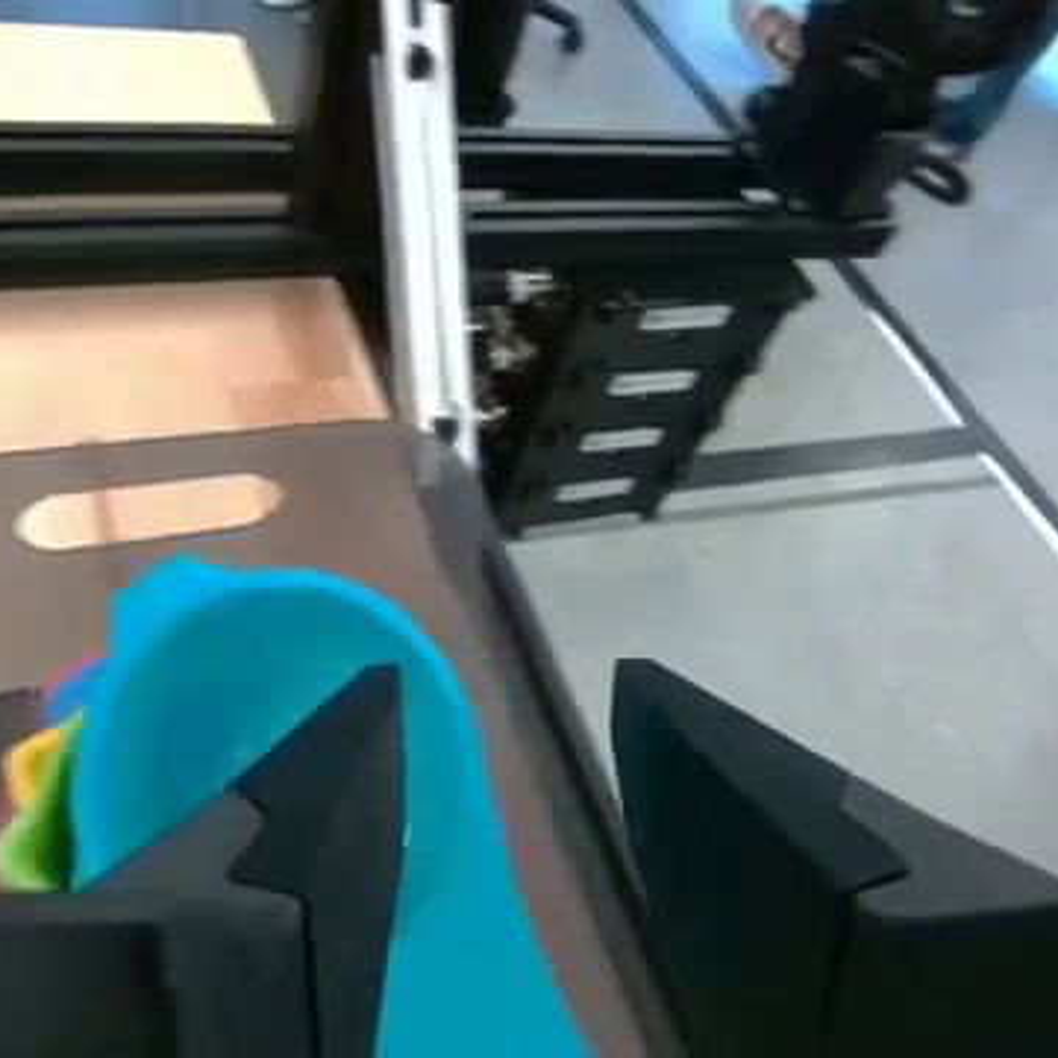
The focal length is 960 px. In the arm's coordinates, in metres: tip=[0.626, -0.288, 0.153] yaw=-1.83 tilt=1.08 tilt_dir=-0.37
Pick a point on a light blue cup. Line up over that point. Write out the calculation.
Light blue cup: at (474, 983)
Spot straight below the gripper: (340, 1030)
Error right in the picture ~ 0.015 m
Error up in the picture ~ -0.006 m, after correcting for the viewing angle (in raw pixels, the point is above the landing spot)
Picture right, in the arm's axes = (cos(yaw), sin(yaw)) = (cos(-1.83), sin(-1.83)) = (-0.256, -0.967)
Picture up, in the arm's axes = (-sin(yaw), cos(yaw)) = (0.967, -0.256)
Move = error right * picture right + error up * picture up = 0.015 * (-0.256, -0.967) + (-0.006) * (0.967, -0.256) = (-0.010, -0.013) m
Target = tip + move = (0.626, -0.288) + (-0.010, -0.013) = (0.616, -0.301) m
Distance to move = sqrt((-0.010)**2 + (-0.013)**2) = 0.016 m
Lined up before the move (within 0.02 m)? 0.016 < 0.02, so yes
